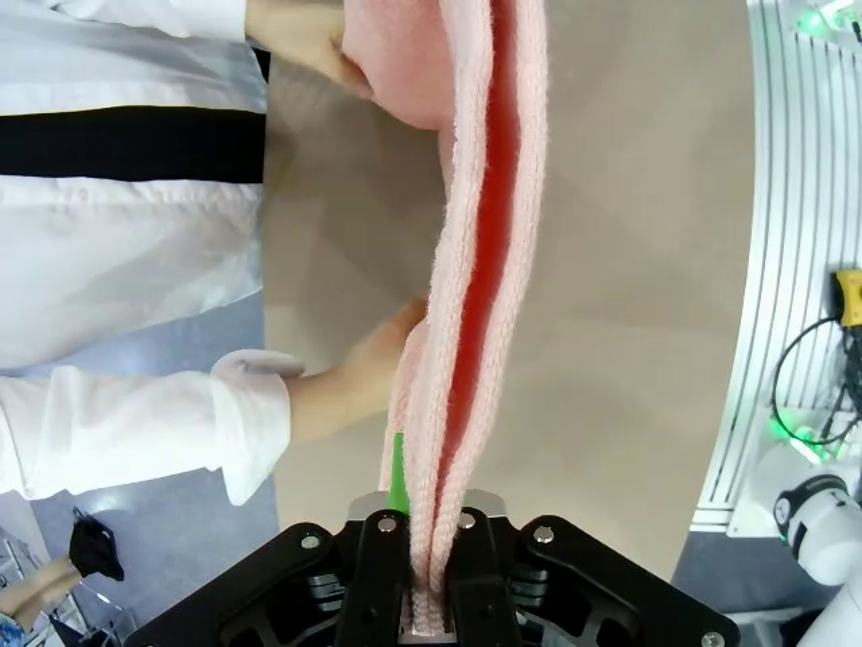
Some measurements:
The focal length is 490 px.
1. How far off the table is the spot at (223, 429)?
0.236 m.
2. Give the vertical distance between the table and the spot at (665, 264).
0.000 m.
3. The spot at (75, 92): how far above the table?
0.282 m.
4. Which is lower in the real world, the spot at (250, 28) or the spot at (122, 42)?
The spot at (250, 28).
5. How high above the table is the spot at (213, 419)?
0.237 m.
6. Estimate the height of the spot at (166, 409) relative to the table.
0.260 m.
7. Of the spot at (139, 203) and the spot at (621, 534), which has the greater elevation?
The spot at (139, 203).
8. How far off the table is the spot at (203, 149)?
0.109 m.
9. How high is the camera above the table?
0.551 m.
